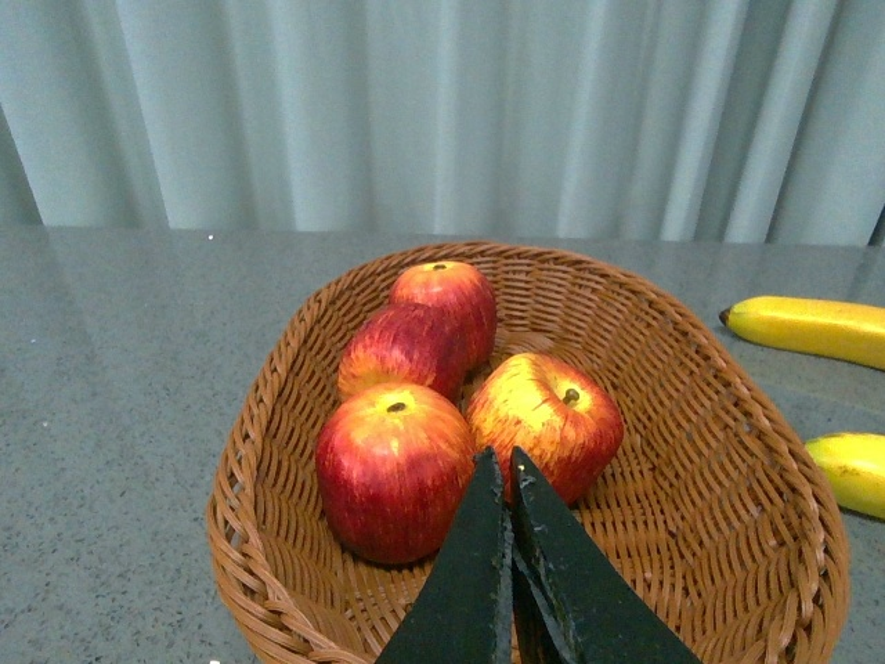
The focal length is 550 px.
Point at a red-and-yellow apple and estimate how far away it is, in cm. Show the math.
Pixel: (394, 448)
Endpoints: (355, 550), (424, 386)
Apparent size = √((424 - 355)² + (550 - 386)²) = 178 px
Actual size ≈ 7.1 cm
Depth = focal length · actual size / apparent size = 550 · 7.1 / 178 = 21.9 cm
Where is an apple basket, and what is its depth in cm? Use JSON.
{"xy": [711, 511], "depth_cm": 23.6}
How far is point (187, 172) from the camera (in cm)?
59.9
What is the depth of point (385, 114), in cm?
59.2
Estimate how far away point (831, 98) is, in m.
0.559
